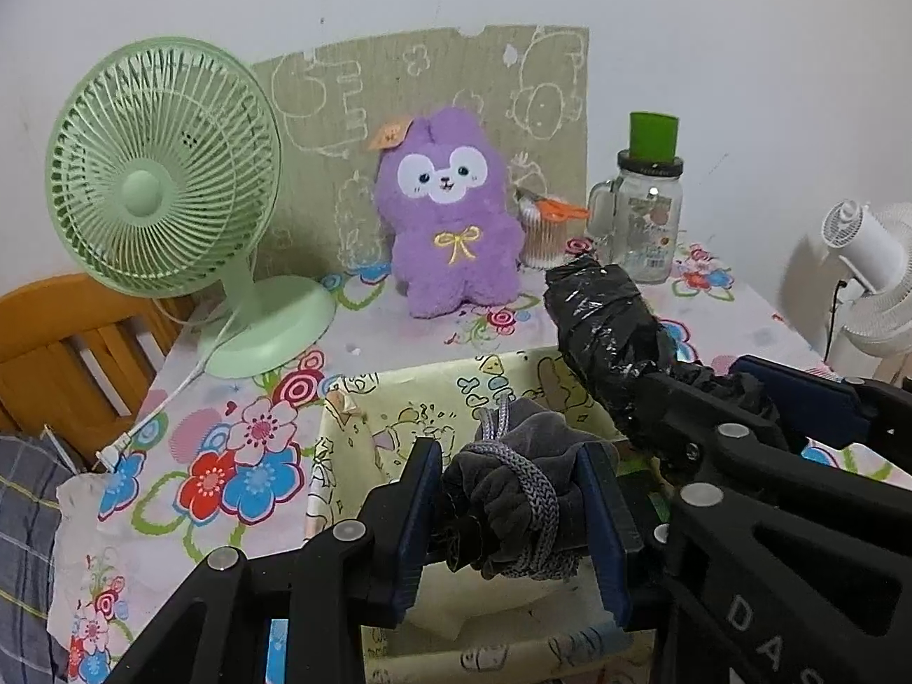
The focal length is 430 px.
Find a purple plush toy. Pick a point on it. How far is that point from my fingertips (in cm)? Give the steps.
Where the fingertips would meet: pixel (503, 451), depth ~ 13.1 cm
Purple plush toy: pixel (443, 183), depth ~ 40.1 cm
Forward = object depth - fingertip depth = 40.1 - 13.1 = 27.0 cm
Right of the fingertips ~ -6.0 cm
Down from the fingertips ~ -18.8 cm
Distance = sqrt(forward**2 + right**2 + down**2) = sqrt(27.0**2 + (-6.0)**2 + (-18.8)**2) = 33.4 cm
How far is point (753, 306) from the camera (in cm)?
43.1
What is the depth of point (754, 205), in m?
0.601
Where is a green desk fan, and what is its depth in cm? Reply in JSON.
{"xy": [163, 170], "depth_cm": 21.1}
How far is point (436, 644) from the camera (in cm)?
18.4
